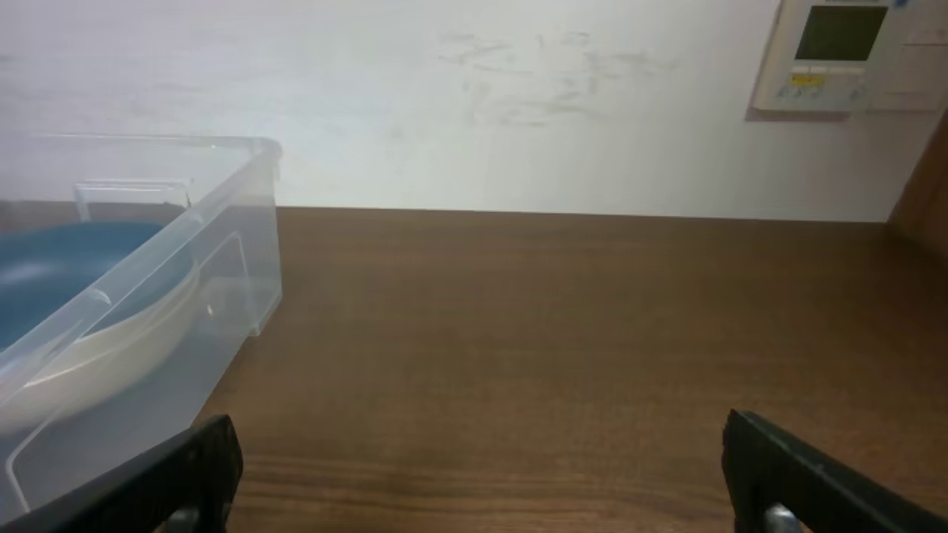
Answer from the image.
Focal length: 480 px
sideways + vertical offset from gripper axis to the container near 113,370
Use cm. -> 16.8 to the left, 6.7 down
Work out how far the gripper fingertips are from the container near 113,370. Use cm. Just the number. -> 21.2
